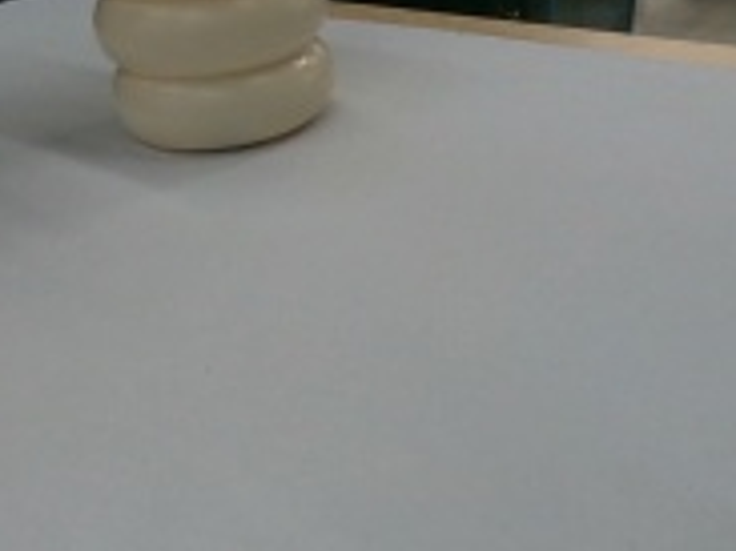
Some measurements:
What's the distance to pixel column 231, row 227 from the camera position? 32 centimetres
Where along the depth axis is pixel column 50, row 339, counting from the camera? 26 centimetres
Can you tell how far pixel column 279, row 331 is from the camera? 25 centimetres
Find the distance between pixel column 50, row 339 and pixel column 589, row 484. 16 centimetres
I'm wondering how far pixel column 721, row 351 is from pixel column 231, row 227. 17 centimetres
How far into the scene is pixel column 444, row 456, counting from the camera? 20 centimetres
